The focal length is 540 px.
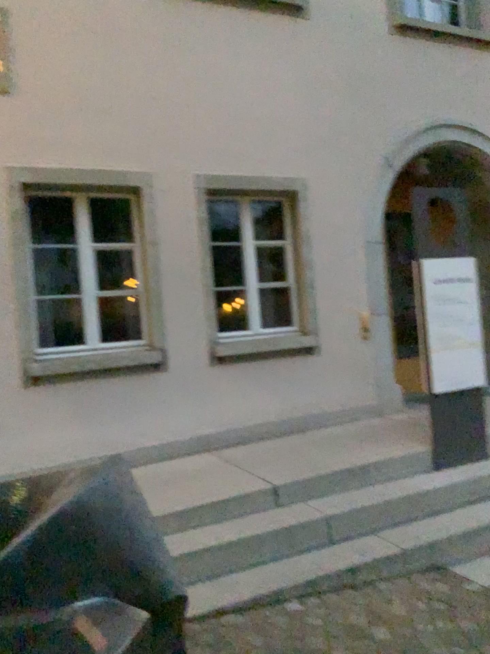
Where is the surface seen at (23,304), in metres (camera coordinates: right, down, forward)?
(-1.62, -0.12, 3.98)

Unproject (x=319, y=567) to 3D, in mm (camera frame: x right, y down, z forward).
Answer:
(401, 1320, 2906)

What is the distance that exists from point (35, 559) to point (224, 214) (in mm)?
4004

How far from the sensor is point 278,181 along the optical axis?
4867 millimetres

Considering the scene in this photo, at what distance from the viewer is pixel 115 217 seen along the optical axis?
452 cm

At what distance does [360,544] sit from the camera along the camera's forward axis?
3104 millimetres

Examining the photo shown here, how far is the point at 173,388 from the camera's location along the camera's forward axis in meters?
4.41

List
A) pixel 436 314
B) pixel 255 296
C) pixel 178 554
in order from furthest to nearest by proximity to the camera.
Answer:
pixel 255 296 → pixel 436 314 → pixel 178 554

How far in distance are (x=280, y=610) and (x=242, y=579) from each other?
10.9 inches

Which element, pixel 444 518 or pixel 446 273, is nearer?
pixel 444 518

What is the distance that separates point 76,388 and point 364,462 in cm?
218

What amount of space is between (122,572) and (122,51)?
4.26 m

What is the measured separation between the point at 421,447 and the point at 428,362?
690mm

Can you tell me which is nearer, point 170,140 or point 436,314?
point 436,314

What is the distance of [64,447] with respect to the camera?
13.2 ft

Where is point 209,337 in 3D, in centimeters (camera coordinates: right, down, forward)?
(-29, 14, 454)

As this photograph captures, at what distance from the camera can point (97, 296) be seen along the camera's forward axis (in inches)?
173

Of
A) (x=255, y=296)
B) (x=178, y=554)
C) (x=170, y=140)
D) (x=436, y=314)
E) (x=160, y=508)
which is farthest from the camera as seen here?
(x=255, y=296)

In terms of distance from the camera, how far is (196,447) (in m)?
4.39

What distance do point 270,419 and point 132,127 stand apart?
268 cm

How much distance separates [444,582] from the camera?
9.48ft

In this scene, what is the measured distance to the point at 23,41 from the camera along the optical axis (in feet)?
13.3
